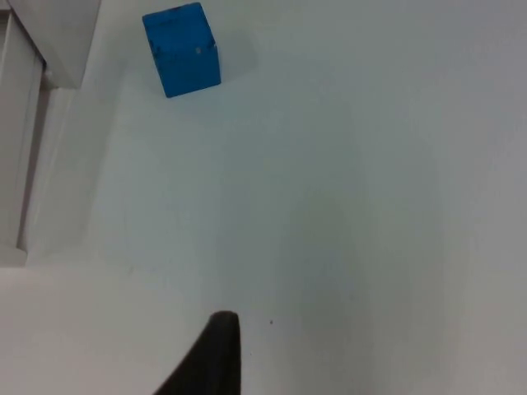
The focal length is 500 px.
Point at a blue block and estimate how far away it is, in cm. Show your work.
Position in the image: (182, 41)
Edge pixels: (153, 57), (214, 40)
Size in pixels = sqrt((214 - 153)^2 + (57 - 40)^2) = 63 px
Actual size ≈ 4.8 cm
Distance = focal length * actual size / size in pixels = 500 * 4.8 / 63 = 38.1 cm
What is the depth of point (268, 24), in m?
0.459
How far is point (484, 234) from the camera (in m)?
0.381
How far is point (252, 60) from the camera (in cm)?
44.3
